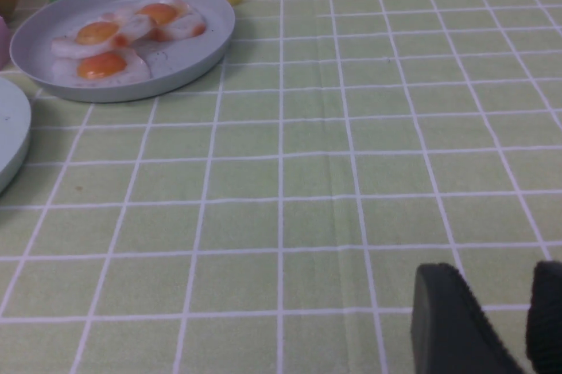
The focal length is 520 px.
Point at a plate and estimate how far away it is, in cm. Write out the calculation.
Pixel: (185, 57)
Opposite edges: (12, 60), (234, 23)
Apparent span = √((234 - 12)² + (60 - 23)²) = 225 px
Physical span ≈ 18.2 cm
Distance from the camera = focal length · physical span / apparent span = 520 · 18.2 / 225 = 42.1 cm
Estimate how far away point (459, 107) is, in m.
0.378
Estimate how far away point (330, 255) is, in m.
0.286
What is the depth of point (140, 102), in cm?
40.1
